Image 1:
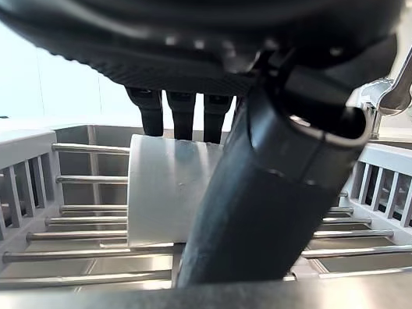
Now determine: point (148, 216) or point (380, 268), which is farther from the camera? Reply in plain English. The farther one is point (380, 268).
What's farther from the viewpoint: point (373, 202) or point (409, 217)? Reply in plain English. Point (373, 202) is further.
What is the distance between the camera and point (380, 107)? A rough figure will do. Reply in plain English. Roughly 34 cm from the viewpoint.
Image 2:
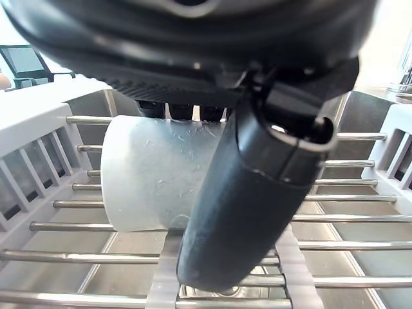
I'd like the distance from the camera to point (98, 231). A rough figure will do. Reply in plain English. 16 cm.
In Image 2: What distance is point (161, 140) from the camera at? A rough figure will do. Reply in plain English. Maybe 11 cm.
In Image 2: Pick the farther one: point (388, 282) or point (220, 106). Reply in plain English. The more distant is point (388, 282).
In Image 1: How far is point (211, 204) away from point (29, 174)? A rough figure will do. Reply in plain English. The distance is about 20 cm.
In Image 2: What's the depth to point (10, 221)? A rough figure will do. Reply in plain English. Its depth is about 15 cm.
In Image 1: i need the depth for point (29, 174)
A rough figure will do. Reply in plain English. Looks like 20 cm.
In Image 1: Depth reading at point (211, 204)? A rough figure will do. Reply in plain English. Approximately 6 cm.
